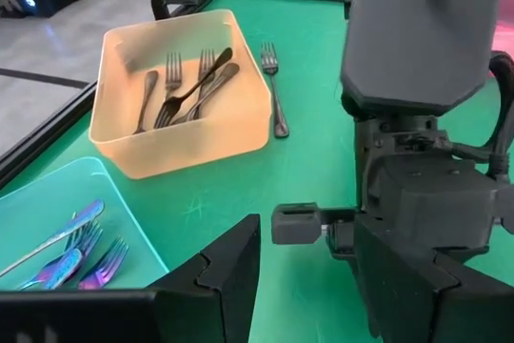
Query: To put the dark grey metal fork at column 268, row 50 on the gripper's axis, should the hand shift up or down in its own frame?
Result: up
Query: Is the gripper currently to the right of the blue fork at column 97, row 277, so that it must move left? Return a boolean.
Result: True
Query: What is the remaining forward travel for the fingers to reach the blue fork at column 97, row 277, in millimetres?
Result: 117
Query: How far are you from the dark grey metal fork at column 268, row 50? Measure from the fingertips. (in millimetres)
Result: 448
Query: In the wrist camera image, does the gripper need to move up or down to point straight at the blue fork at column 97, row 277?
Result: down
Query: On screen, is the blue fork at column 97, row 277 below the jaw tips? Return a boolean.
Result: True
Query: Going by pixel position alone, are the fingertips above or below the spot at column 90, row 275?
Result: Above
